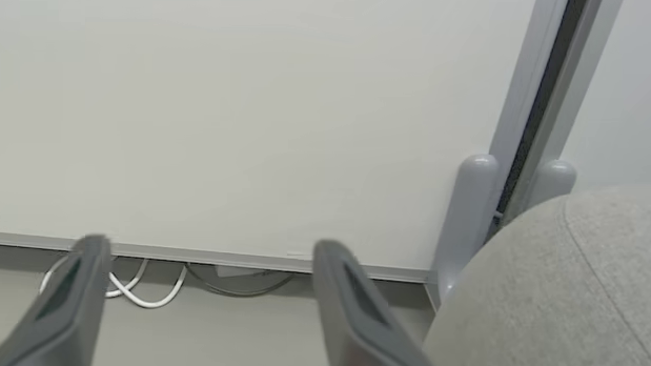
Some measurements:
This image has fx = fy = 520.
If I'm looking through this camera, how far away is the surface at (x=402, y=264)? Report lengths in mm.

684 mm.

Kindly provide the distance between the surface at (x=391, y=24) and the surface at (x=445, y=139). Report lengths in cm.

14.1 cm.

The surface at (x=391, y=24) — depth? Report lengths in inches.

21.4 in.

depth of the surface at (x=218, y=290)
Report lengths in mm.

710 mm.

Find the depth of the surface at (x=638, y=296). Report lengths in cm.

25.0 cm.

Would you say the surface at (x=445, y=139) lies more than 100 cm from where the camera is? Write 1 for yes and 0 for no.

0

